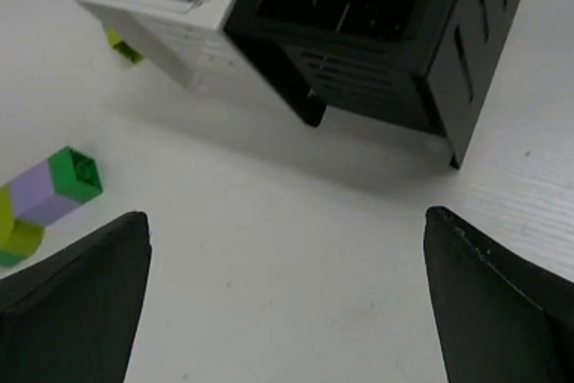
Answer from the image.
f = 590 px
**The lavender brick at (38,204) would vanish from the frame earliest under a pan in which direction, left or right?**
right

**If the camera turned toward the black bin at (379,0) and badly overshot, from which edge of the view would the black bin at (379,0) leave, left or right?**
left

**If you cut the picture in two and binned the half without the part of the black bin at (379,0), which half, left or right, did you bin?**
left

